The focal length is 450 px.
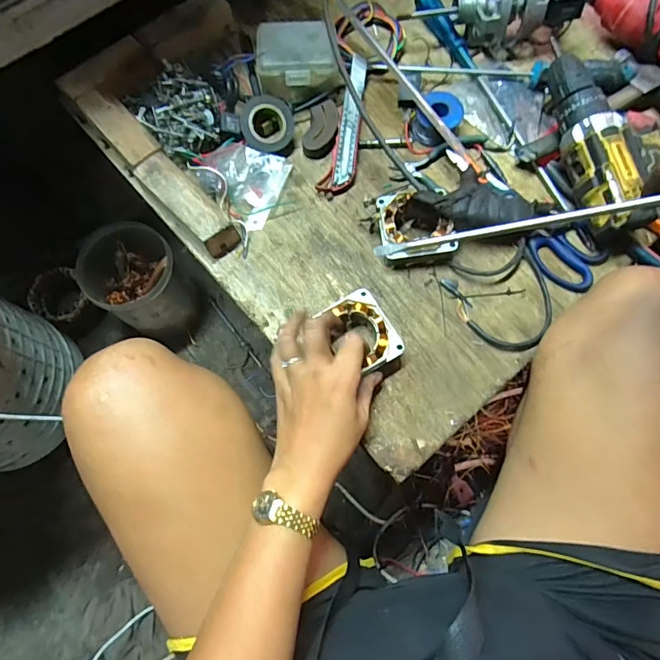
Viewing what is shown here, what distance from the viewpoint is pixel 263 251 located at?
494 millimetres

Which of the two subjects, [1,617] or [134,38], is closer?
[134,38]

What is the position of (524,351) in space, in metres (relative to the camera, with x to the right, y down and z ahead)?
(0.194, 0.021, 0.452)

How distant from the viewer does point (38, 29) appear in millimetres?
512

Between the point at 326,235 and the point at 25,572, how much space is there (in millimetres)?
684

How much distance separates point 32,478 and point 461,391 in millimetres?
657

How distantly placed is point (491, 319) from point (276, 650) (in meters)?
0.345

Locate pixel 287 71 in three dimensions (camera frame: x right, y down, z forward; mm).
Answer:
(-47, -287, 503)

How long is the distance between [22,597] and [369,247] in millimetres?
725

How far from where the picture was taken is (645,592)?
374 millimetres

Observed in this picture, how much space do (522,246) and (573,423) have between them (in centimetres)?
18.6

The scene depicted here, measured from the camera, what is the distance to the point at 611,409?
0.377 meters

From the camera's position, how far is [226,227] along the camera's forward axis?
46.8 centimetres

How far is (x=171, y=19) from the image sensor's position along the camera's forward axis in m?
0.545

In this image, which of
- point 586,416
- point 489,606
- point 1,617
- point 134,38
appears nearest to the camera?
point 489,606

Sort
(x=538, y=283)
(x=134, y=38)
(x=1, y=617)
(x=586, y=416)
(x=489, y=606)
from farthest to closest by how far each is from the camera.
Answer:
(x=1, y=617) → (x=134, y=38) → (x=538, y=283) → (x=586, y=416) → (x=489, y=606)

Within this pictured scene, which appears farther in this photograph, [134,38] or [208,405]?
[134,38]

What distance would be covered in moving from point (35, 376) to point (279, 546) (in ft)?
1.505

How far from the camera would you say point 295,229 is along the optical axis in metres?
0.502

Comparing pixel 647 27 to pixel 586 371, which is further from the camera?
pixel 647 27

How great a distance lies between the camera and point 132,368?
1.193 ft

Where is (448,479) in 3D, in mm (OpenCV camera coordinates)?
(185, 233, 705)

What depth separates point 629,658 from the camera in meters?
0.363
